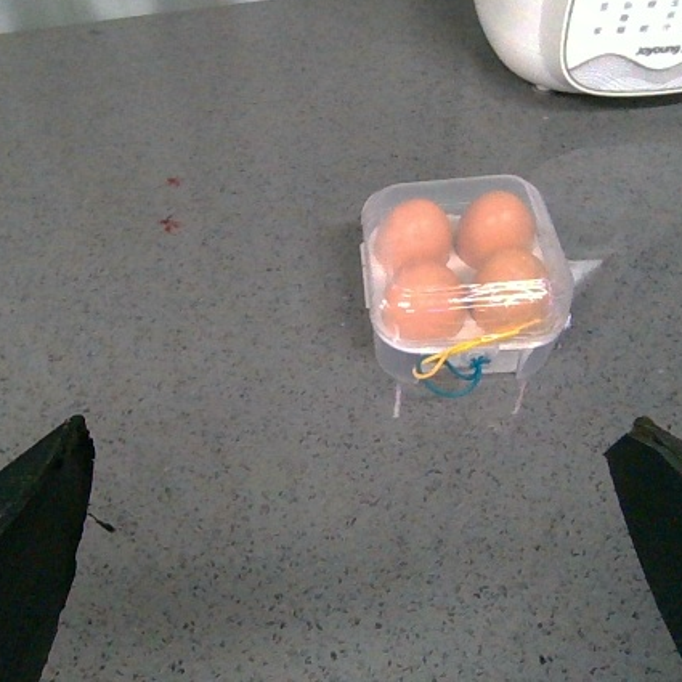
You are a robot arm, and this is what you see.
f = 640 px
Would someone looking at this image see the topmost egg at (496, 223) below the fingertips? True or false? False.
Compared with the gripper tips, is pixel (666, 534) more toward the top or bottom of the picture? Pixel (666, 534) is closer to the bottom edge than the gripper tips.
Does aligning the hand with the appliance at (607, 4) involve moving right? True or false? true
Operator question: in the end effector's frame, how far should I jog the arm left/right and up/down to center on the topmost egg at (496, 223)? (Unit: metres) It's 0.100 metres to the right and 0.061 metres down in the gripper's frame.
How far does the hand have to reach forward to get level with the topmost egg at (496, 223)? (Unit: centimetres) Looks like 23.5 centimetres.
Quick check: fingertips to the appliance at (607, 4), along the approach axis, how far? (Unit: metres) About 0.383 metres, forward only.
